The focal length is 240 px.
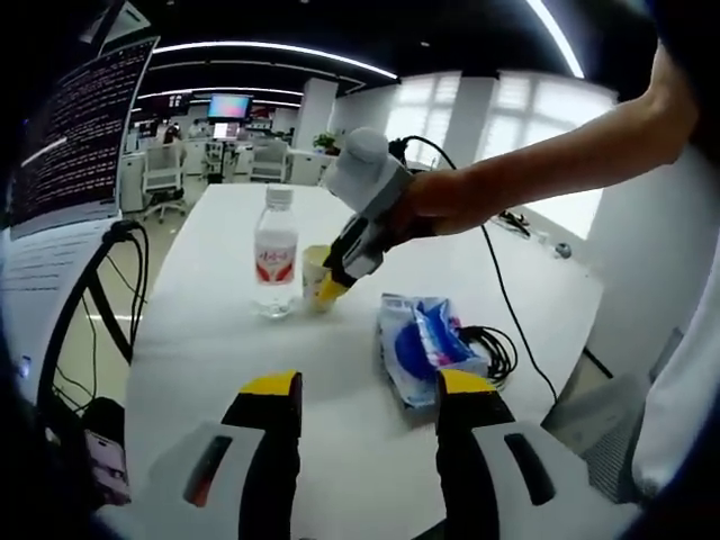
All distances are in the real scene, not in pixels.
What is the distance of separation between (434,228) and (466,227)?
1.36 inches

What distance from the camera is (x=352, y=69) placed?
13.050ft

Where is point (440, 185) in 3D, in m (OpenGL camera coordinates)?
(0.069, 0.079, -0.208)

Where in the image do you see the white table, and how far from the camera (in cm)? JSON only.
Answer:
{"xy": [214, 349], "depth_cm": 23.6}

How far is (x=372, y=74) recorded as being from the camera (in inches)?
159.95

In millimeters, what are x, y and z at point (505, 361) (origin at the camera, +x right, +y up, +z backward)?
(223, -150, -317)

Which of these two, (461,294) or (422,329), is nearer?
(422,329)

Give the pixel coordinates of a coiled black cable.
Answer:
[496, 344]

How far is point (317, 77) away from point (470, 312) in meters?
6.480

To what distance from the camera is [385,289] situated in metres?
0.445

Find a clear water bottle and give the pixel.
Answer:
(275,253)

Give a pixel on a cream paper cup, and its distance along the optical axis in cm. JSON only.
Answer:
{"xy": [314, 277], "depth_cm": 31.5}

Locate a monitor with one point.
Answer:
[79, 124]

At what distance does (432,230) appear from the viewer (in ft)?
0.814

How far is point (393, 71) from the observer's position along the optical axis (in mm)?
3618

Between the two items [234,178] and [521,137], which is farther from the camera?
[234,178]

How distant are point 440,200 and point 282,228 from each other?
6.81 inches

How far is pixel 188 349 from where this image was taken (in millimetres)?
220

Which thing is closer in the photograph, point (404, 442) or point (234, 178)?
point (404, 442)

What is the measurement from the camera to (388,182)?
208mm

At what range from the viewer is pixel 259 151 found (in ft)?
8.547

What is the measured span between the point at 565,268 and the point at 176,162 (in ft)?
11.690
